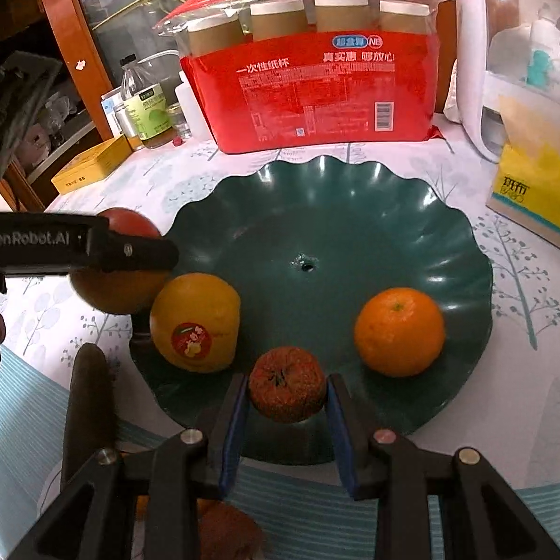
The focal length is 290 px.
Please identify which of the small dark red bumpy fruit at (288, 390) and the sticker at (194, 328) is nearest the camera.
The small dark red bumpy fruit.
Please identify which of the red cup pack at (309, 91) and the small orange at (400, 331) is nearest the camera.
The small orange.
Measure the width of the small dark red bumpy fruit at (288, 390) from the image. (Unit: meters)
0.030 meters.
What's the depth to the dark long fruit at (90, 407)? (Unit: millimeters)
142 millimeters.
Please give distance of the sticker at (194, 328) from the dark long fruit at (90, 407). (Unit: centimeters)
9.4 centimeters.
